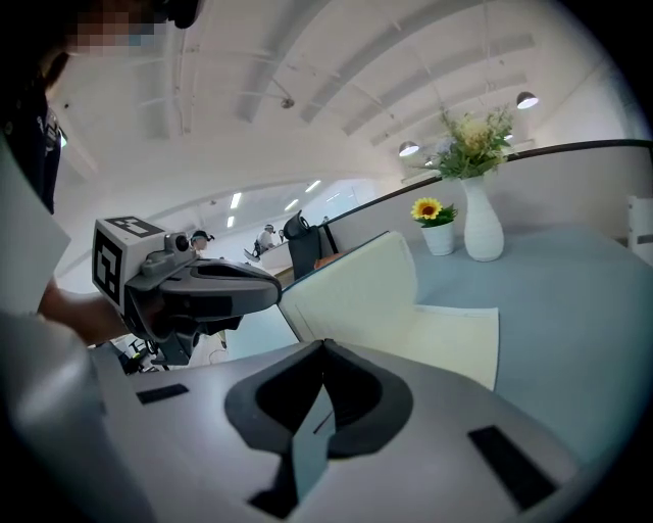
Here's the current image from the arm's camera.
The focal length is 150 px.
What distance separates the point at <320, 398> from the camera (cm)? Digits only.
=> 15.9
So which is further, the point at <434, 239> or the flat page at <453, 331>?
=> point at <434, 239>
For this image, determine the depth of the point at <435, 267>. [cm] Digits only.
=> 37.0
